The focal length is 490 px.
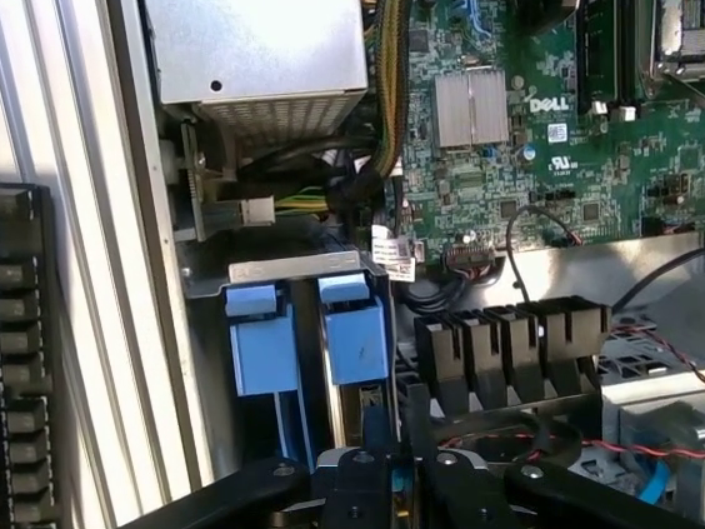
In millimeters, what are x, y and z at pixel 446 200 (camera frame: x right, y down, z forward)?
(60, -40, 312)

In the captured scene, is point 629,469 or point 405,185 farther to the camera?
point 405,185

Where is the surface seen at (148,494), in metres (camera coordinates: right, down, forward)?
(-0.145, 0.164, 0.346)

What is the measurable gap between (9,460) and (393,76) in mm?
308

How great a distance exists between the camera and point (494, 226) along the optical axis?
12.63 inches

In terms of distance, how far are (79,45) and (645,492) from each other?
0.380m

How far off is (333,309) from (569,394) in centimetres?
15.5

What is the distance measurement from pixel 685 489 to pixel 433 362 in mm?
123

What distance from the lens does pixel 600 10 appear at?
0.946 feet

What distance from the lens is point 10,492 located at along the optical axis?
11.47 inches

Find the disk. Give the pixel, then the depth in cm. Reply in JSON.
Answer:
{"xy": [356, 342], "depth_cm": 17.5}

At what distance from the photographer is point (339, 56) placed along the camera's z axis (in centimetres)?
15.1

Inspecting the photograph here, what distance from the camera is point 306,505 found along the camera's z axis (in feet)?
0.318

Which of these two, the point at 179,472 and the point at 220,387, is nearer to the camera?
the point at 220,387

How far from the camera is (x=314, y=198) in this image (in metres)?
0.234

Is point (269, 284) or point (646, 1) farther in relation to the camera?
point (646, 1)

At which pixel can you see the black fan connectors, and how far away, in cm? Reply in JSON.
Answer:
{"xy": [514, 340], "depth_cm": 25.2}

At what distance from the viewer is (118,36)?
0.459 feet

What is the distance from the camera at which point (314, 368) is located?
0.192 m
